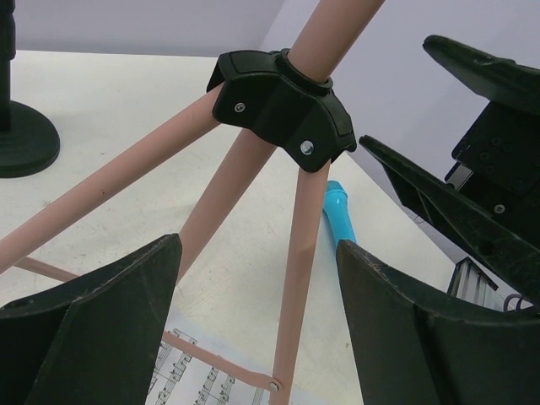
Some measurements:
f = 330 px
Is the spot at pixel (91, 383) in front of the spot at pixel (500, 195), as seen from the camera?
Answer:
Yes
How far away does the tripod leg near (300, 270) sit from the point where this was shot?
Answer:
164 mm
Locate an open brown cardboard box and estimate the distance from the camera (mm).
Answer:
I'd need a view that shows the open brown cardboard box, and this one doesn't.
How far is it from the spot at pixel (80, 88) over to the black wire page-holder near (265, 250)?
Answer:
There isn't a black wire page-holder in this view.
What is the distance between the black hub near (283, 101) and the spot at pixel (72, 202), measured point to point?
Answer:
100 mm
